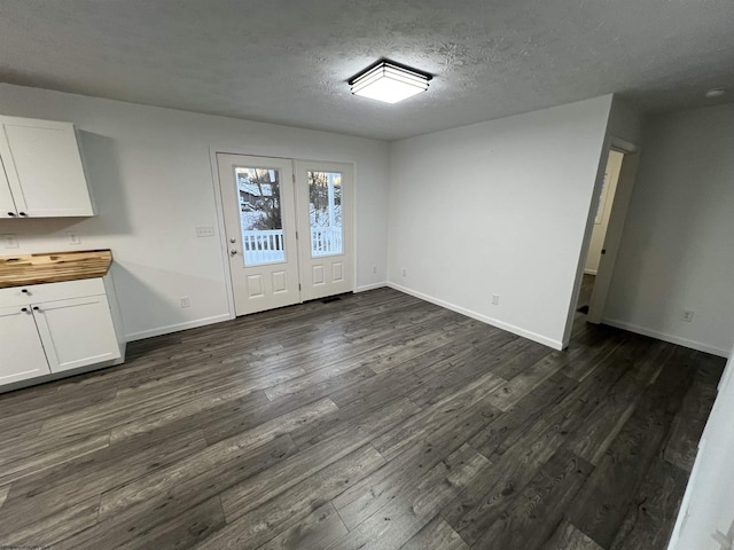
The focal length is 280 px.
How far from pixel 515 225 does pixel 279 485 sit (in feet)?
10.7

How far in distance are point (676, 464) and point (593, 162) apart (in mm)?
2344

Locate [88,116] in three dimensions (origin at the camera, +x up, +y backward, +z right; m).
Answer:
(1.46, -2.60, -2.55)

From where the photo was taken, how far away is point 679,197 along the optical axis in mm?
2996

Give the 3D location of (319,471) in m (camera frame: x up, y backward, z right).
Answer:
(-1.17, -1.69, -0.28)

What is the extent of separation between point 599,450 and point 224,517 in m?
2.27

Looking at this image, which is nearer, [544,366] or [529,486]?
[529,486]

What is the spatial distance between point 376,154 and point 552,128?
248cm

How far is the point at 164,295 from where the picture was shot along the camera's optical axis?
3260 millimetres

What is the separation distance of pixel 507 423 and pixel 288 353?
2058 millimetres

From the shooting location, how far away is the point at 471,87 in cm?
231

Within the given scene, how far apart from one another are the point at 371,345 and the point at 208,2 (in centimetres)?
283

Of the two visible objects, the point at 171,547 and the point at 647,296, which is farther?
the point at 647,296

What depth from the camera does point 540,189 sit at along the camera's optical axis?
2988 mm

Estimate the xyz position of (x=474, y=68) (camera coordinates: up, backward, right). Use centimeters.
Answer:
(143, -196, 74)

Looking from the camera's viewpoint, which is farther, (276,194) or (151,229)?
(276,194)

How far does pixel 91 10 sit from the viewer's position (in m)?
1.35

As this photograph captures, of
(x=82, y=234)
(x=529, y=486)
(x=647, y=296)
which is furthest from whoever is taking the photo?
(x=647, y=296)

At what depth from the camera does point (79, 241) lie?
2754mm

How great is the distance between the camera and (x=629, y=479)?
5.42ft

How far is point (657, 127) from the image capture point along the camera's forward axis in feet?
9.89

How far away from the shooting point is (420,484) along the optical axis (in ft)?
5.33

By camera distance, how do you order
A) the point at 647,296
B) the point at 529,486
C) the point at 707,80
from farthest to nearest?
1. the point at 647,296
2. the point at 707,80
3. the point at 529,486
